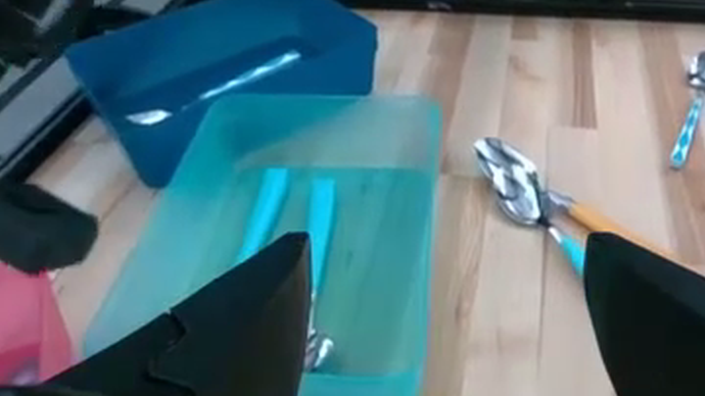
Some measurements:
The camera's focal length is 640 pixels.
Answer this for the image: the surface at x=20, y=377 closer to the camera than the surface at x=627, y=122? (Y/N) Y
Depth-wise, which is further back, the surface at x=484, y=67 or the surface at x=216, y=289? the surface at x=484, y=67
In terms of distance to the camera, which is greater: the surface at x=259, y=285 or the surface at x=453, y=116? the surface at x=453, y=116
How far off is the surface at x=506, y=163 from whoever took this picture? 502 mm
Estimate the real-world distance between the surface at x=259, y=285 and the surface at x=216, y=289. 5 mm
